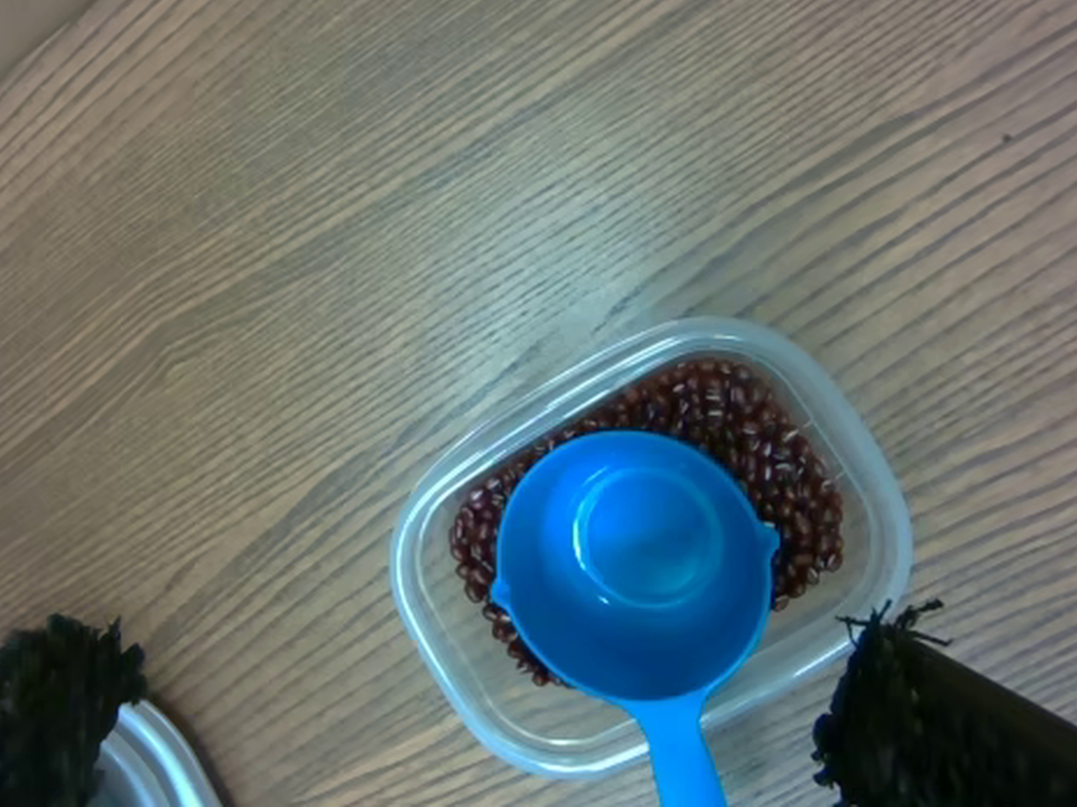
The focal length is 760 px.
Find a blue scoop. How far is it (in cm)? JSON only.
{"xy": [634, 539], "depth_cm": 27.2}
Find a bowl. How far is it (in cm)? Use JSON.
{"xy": [551, 729], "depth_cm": 25.9}
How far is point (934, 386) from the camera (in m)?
0.29
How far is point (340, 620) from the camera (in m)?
0.34
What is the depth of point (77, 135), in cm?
36.0
